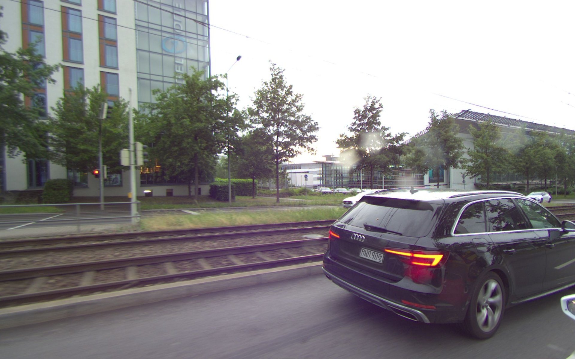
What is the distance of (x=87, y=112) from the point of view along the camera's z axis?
28.6 meters

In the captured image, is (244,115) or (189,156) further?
(189,156)

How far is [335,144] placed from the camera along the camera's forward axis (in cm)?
3563

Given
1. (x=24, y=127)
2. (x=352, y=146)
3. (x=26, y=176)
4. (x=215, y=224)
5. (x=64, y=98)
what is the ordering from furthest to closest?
(x=352, y=146) → (x=26, y=176) → (x=64, y=98) → (x=24, y=127) → (x=215, y=224)

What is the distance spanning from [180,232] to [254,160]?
2246 centimetres

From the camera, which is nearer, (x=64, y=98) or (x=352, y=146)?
(x=64, y=98)

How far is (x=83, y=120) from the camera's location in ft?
80.1

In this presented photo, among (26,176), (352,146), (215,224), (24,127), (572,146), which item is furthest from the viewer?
(572,146)

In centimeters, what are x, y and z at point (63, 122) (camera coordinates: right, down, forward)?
(-1817, -458, 2370)

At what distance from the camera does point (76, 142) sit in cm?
2275

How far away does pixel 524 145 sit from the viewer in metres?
51.5

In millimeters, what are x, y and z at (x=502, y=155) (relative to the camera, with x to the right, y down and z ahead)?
(32403, -3819, 44841)

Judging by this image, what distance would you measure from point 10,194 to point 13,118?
6.68m

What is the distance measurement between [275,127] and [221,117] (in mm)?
6924

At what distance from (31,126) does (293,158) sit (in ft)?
68.3

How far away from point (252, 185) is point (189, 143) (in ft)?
35.5

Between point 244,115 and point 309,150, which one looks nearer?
point 244,115

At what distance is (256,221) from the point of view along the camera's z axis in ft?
38.8

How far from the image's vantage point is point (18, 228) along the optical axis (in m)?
9.70

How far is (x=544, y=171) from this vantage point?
53591mm

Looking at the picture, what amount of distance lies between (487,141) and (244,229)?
165 ft

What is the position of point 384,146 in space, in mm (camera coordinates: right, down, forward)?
(10486, -3791, 32773)

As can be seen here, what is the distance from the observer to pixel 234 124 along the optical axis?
75.2ft
